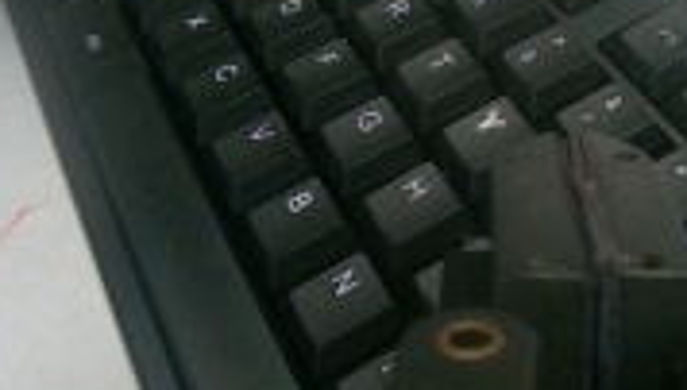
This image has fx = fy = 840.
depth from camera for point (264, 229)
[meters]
Approximately 0.153 meters.
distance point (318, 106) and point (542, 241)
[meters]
Approximately 0.090 meters.
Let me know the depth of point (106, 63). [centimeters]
Approximately 18.7 centimeters.
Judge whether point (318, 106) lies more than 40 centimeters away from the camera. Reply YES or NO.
NO.
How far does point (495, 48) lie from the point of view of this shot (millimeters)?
Approximately 167 millimeters.
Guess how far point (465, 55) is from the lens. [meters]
Approximately 0.164 meters.
